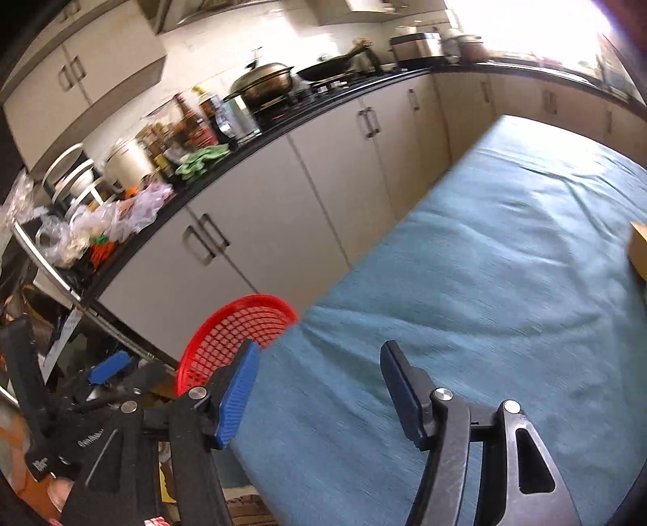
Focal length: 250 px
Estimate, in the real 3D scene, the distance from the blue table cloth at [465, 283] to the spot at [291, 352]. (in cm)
14.1
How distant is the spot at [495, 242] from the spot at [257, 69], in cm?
105.8
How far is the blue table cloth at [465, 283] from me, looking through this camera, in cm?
16.0
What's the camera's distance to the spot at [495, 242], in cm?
16.9
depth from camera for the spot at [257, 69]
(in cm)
71.2
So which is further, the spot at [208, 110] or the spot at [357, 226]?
spot at [357, 226]
